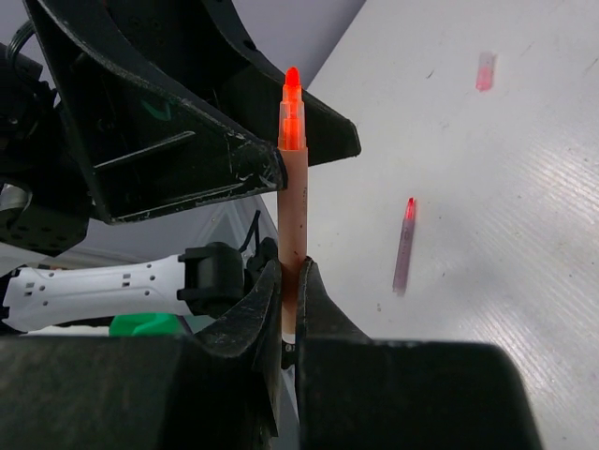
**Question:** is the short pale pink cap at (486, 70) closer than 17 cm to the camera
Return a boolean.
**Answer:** false

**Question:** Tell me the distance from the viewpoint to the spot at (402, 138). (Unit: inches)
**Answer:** 17.6 in

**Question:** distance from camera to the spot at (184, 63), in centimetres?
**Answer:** 17.4 cm

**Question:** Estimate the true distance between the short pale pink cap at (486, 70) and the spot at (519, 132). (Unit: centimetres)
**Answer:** 8.8 cm

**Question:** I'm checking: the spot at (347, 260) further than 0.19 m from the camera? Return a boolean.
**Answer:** true

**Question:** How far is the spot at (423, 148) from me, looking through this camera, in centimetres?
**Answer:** 41.9 cm

